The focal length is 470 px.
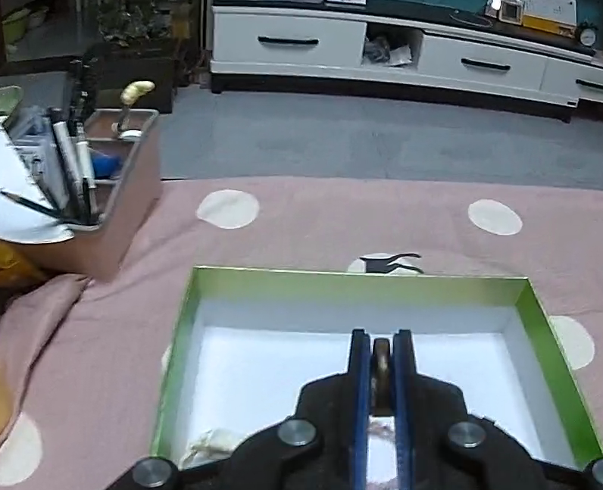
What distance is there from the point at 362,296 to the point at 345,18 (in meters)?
1.556

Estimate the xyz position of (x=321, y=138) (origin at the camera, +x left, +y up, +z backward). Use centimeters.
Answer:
(-6.6, 36.9, -159.7)

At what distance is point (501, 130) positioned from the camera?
1791 millimetres

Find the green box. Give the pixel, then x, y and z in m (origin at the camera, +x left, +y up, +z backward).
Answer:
[560,358], at (-0.186, -0.086, -0.295)

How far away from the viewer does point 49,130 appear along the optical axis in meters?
0.404

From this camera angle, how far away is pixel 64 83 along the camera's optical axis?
1.912 meters

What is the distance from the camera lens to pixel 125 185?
43.4 centimetres

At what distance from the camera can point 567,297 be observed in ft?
1.442

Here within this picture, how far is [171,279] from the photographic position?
1.439 ft

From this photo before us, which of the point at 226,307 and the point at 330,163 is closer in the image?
the point at 226,307

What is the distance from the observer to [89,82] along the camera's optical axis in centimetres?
43.6

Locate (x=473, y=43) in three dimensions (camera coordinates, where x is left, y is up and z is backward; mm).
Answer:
(-683, 831, -1691)

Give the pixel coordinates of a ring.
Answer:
[379, 360]

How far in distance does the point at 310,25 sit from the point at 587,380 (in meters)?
1.627

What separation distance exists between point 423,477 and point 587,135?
2.291 m

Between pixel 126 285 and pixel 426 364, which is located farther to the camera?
pixel 126 285

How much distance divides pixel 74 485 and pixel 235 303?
19.6 centimetres

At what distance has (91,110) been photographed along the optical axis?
18.77 inches

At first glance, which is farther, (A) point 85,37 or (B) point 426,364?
(A) point 85,37
